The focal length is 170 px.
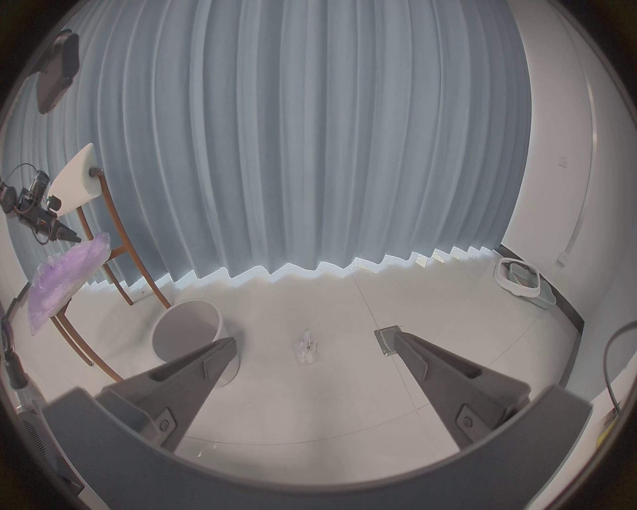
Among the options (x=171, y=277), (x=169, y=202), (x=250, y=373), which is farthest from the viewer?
(x=171, y=277)

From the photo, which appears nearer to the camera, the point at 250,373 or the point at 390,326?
the point at 250,373

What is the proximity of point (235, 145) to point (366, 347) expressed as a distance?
3.177 ft

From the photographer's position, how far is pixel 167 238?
71.3 cm

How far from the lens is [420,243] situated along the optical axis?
97.1 centimetres

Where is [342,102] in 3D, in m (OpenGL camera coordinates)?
(0.093, 0.613, -0.538)

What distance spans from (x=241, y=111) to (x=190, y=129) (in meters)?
0.242

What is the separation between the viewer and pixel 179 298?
745 millimetres

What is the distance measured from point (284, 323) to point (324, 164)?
2.264 ft

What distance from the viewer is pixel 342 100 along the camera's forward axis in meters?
0.534

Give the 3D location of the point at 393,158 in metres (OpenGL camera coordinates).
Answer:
(0.348, 0.453, -0.690)

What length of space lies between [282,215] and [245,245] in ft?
0.833

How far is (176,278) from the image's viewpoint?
2.633 feet

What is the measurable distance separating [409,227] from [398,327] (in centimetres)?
55.6

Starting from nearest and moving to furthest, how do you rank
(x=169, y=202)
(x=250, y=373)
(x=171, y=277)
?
(x=250, y=373), (x=169, y=202), (x=171, y=277)

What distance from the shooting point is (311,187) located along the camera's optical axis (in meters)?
0.695

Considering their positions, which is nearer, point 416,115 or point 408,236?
point 416,115

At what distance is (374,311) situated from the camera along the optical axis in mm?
728

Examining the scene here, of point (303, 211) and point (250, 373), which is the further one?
point (303, 211)

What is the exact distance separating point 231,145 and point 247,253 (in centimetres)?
53.5

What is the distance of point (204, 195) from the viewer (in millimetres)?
691

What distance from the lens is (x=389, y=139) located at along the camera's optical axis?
2.113ft

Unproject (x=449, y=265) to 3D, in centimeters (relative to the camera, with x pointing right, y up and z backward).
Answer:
(90.0, -6.4, -101.2)
